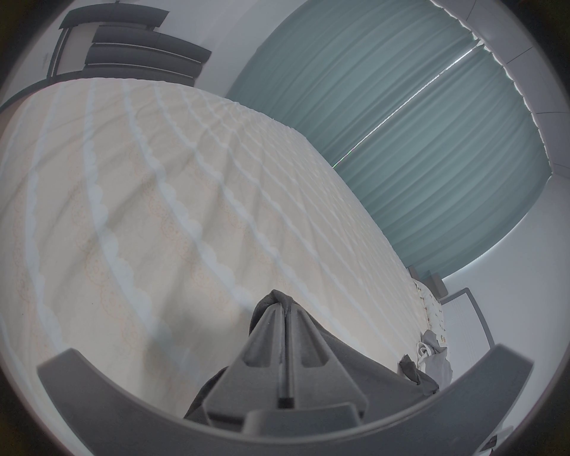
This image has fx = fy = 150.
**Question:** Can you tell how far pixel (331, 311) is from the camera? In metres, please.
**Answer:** 0.218 m.

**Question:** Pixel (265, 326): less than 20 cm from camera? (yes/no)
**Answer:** Yes.

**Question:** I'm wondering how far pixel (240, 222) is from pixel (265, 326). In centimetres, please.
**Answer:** 14.8 cm.

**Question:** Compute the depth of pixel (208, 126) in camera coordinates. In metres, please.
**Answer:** 0.281 m.

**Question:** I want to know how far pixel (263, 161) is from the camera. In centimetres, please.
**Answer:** 34.8 cm.

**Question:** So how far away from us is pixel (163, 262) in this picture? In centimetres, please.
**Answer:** 11.2 cm.

